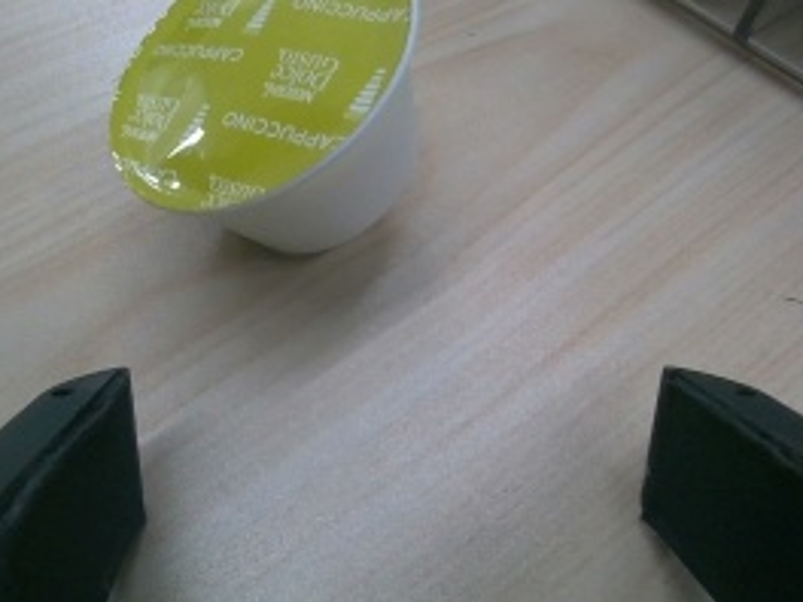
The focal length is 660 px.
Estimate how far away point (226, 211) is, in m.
0.102
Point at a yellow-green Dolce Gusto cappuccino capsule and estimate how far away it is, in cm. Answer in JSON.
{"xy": [263, 126], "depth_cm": 10.3}
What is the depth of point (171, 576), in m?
0.100
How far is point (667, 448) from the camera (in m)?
0.086
